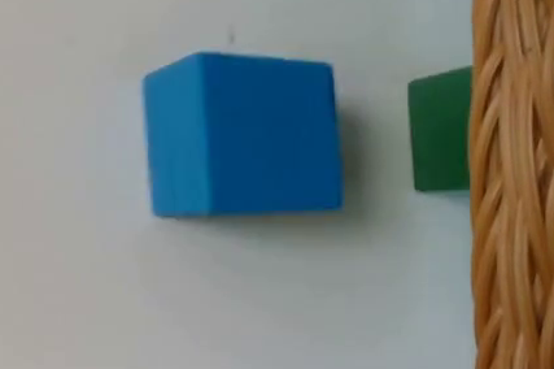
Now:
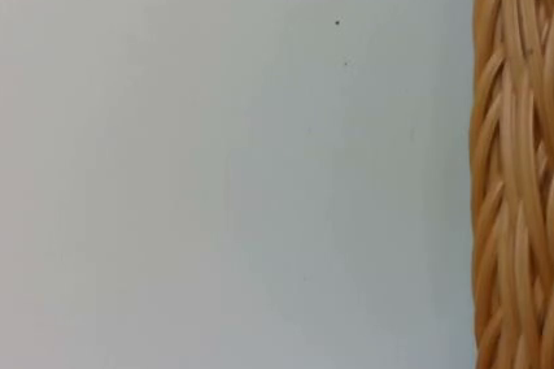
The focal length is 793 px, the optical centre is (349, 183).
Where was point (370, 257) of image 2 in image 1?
out of view
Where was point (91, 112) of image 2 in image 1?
out of view
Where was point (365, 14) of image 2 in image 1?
out of view
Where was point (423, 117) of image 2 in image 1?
out of view
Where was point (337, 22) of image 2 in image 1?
out of view
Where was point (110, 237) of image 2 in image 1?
out of view
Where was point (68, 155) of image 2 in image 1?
out of view
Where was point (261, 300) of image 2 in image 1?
out of view
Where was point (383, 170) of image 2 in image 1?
out of view
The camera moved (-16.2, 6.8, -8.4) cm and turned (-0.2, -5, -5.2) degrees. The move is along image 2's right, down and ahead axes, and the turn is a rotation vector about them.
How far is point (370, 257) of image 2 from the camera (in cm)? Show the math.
In image 1: out of view, so can't triangulate
Depth by eye: about 31.7 cm
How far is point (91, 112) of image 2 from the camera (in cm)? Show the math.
In image 1: out of view, so can't triangulate
Depth by eye: about 26.9 cm
